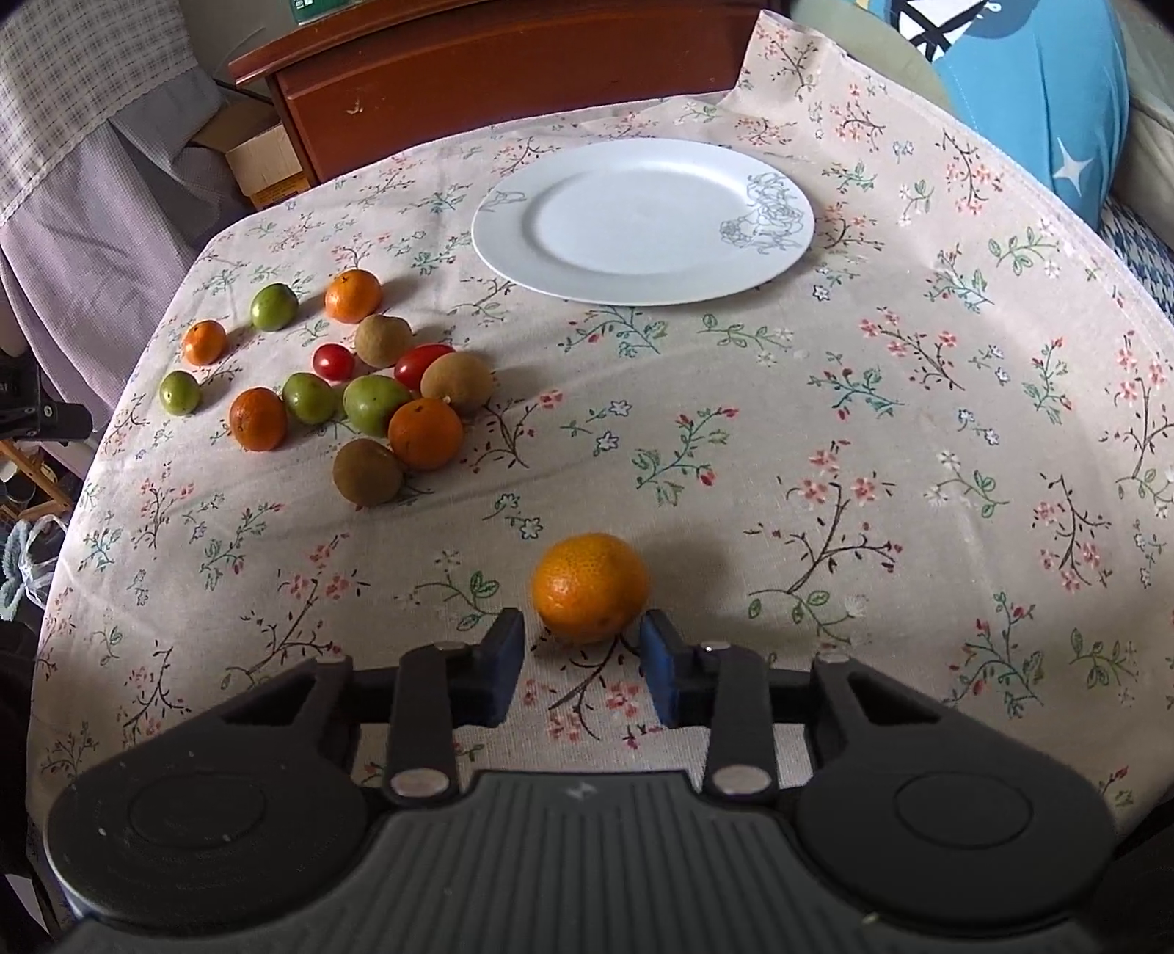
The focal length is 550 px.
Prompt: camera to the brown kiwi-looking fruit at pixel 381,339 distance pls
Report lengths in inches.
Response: Close to 9.7in.

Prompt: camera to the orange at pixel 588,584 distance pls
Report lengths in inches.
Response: Close to 6.0in.

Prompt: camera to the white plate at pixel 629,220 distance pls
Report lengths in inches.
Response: Close to 11.8in.

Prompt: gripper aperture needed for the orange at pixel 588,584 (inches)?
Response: 1.3in, roughly.

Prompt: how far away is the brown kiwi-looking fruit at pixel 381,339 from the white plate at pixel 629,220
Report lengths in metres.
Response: The distance is about 0.164m.

